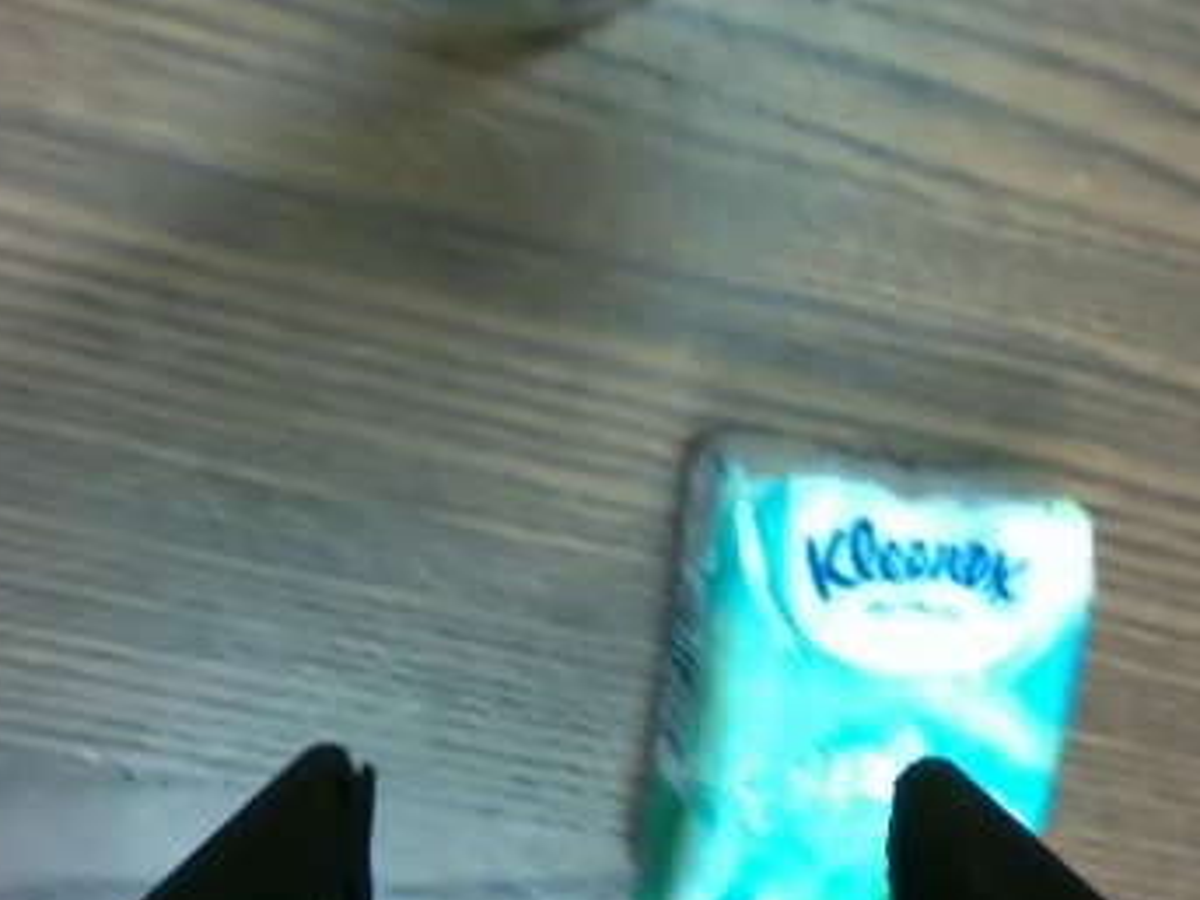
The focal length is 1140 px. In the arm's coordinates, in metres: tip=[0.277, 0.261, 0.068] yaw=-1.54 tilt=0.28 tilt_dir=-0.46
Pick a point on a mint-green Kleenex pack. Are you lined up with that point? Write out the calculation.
Mint-green Kleenex pack: at (865, 614)
Where the gripper would land: (594, 543)
Gap right in the picture ≈ 0.031 m
Gap up in the picture ≈ -0.001 m
Picture right, in the arm's axes = (cos(yaw), sin(yaw)) = (cos(-1.54), sin(-1.54)) = (0.031, -1.000)
Picture up, in the arm's axes = (-sin(yaw), cos(yaw)) = (1.000, 0.031)
Move = gap right × picture right + gap up × picture up = 0.031 × (0.031, -1.000) + (-0.001) × (1.000, 0.031) = (0.000, -0.031) m
Goal = tip + move = (0.277, 0.261) + (0.000, -0.031) = (0.277, 0.230) m
Length of the move = √(0.000² + (-0.031)²) = 0.031 m
Lined up (within 0.02 m)? 0.031 ≥ 0.02, so no
